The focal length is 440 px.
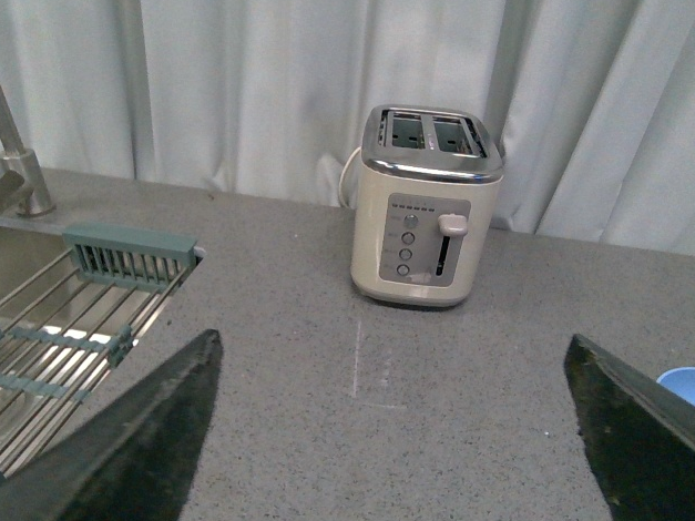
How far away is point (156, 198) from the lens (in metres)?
0.753

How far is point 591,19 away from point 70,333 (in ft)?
2.547

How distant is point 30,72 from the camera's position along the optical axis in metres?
0.719

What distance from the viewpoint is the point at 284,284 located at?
571 mm

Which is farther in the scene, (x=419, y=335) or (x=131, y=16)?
(x=131, y=16)

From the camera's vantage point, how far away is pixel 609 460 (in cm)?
8.3

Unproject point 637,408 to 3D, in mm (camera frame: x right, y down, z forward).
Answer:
(50, 26, 76)

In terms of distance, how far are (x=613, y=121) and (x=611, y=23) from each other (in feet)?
0.399

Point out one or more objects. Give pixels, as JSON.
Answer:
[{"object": "wire rack", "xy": [72, 314]}]

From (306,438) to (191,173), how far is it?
55.0 cm

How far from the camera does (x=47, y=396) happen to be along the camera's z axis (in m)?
0.466

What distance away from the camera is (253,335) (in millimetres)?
489

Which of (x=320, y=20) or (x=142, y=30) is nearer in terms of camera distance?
(x=320, y=20)

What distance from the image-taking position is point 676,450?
6.9 centimetres

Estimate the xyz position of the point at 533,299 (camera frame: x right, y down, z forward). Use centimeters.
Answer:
(24.3, 5.1, 57.5)

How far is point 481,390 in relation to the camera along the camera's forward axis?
0.444 m

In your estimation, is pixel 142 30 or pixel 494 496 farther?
pixel 142 30

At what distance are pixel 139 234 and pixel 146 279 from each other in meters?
0.067
